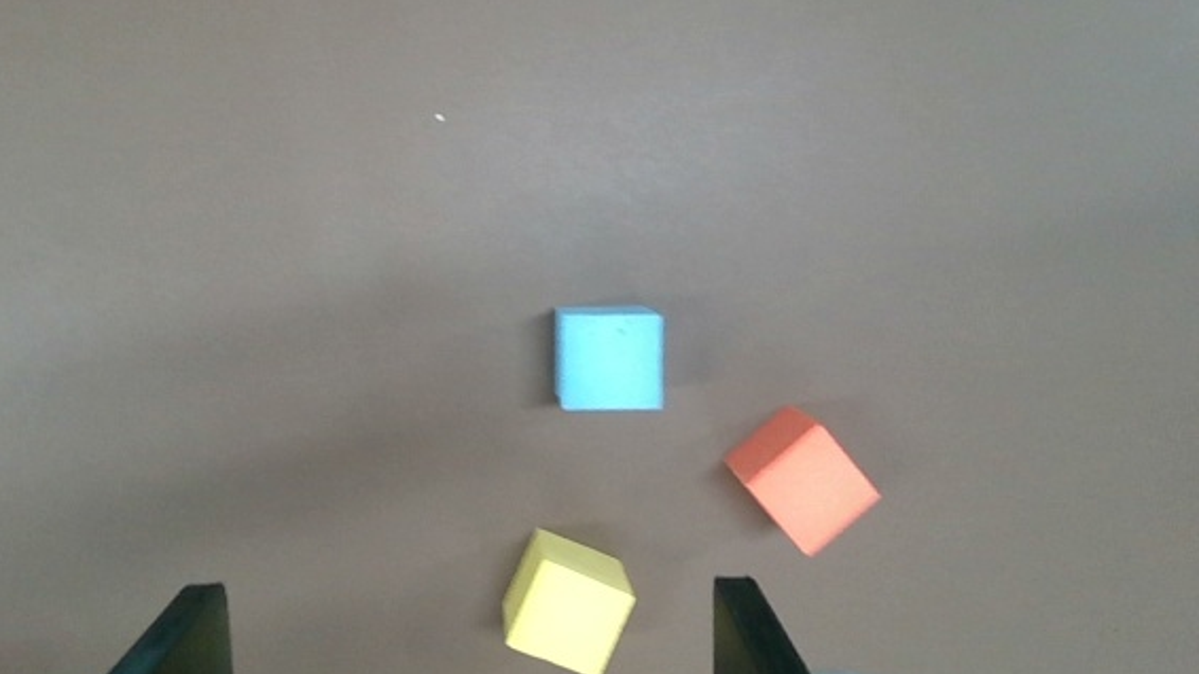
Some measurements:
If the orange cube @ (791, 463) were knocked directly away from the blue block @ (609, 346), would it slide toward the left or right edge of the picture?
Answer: right
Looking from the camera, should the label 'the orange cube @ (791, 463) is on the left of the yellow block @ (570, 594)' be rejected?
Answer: yes
